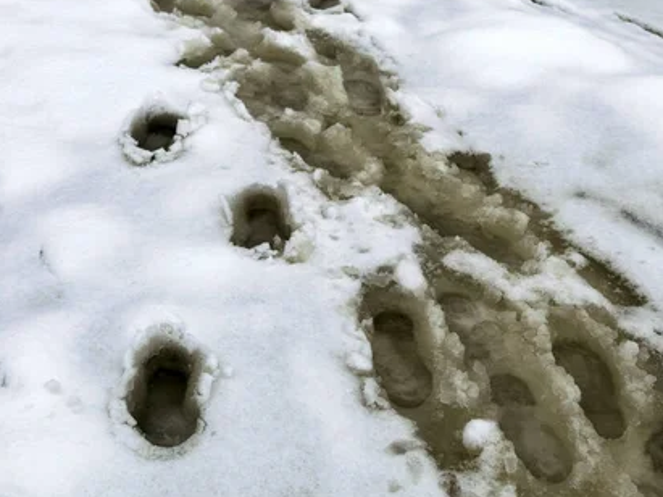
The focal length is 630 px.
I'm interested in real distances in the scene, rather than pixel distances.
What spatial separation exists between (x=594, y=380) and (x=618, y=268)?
41 centimetres

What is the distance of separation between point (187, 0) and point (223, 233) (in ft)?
5.52

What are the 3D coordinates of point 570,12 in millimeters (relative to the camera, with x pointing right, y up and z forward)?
(1225, 1212, 3156)

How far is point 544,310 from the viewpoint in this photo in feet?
5.78

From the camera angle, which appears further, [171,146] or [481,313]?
[171,146]

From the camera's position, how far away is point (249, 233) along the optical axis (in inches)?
79.5

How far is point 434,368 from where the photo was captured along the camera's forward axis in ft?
5.38

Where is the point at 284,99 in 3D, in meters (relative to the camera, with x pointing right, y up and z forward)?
(-0.19, 0.60, 2.55)

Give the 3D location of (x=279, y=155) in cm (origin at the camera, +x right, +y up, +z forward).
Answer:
(-18, 33, 222)

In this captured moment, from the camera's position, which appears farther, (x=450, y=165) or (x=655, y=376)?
(x=450, y=165)

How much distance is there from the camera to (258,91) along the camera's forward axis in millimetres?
2550

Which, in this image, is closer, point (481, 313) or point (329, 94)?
point (481, 313)

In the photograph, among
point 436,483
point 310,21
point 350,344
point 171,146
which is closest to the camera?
point 436,483

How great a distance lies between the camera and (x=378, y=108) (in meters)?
2.53

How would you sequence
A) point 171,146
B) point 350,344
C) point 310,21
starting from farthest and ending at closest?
point 310,21, point 171,146, point 350,344

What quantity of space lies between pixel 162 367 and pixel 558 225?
1.29m

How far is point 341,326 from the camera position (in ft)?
5.58

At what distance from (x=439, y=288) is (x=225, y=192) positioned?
2.47 feet

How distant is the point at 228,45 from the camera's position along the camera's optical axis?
282cm

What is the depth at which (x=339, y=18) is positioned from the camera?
302cm

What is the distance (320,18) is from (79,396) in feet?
7.07

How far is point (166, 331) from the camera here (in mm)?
1648

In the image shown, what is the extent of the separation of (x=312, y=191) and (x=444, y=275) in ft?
1.74
